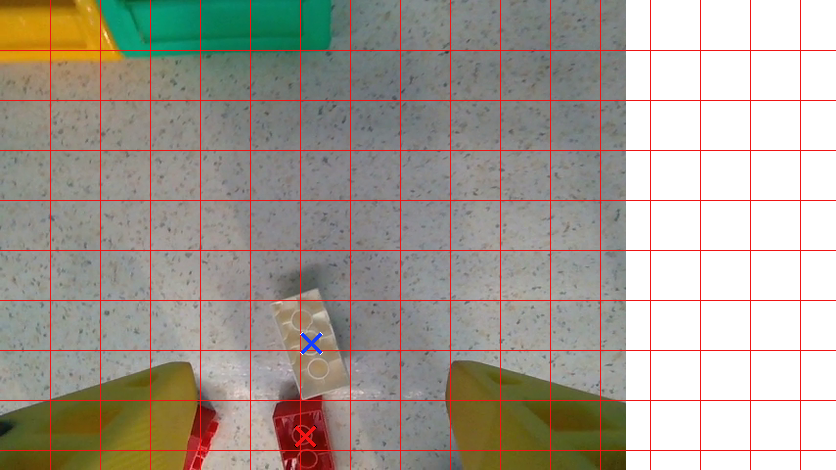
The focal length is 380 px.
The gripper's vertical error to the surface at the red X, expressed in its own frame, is 15 centimeters down.
